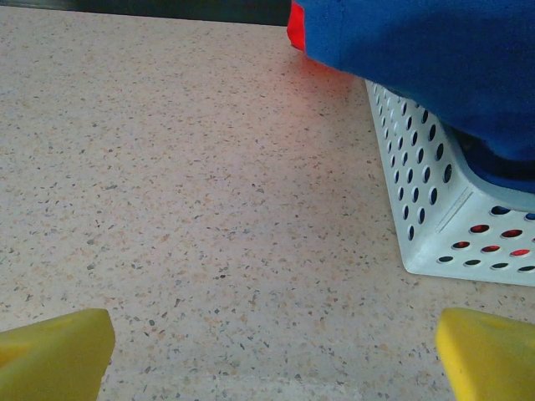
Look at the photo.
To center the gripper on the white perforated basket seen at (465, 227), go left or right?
right
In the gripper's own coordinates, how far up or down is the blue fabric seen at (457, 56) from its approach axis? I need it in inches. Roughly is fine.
3 inches up
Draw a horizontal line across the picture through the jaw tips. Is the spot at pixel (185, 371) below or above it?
below
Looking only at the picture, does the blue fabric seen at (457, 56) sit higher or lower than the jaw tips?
higher
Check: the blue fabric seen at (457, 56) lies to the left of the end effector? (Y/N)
N
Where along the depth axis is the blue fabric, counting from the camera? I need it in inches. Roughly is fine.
roughly 4 inches
